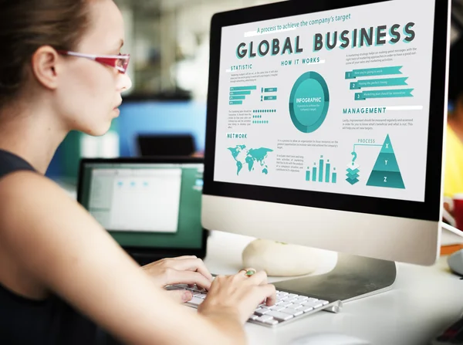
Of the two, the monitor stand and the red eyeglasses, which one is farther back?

monitor stand

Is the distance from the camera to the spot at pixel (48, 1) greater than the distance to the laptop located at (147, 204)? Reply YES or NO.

NO

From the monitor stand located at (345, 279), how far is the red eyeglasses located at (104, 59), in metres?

0.523

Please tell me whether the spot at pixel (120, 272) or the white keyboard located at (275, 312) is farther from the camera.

white keyboard located at (275, 312)

